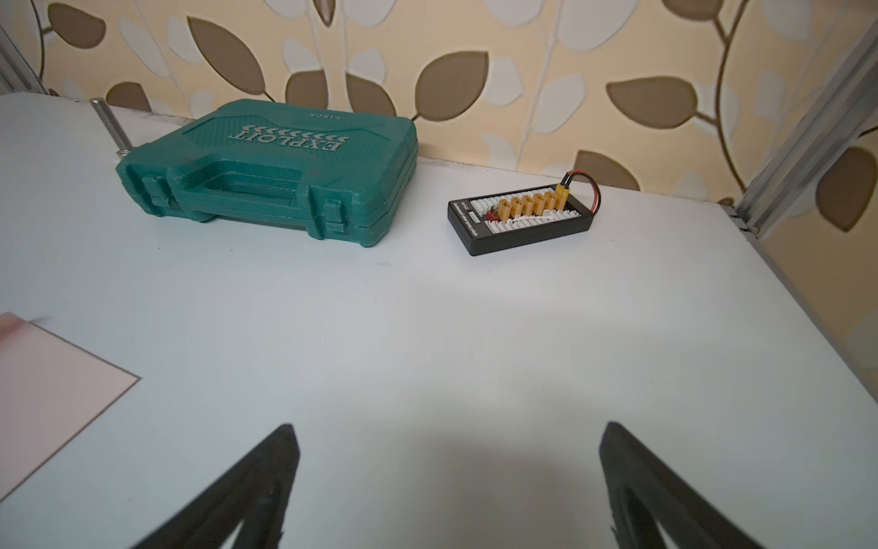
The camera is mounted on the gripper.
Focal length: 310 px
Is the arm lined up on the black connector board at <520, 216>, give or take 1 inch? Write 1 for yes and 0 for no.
0
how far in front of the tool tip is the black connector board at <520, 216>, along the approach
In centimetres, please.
Roughly 24.2 centimetres.
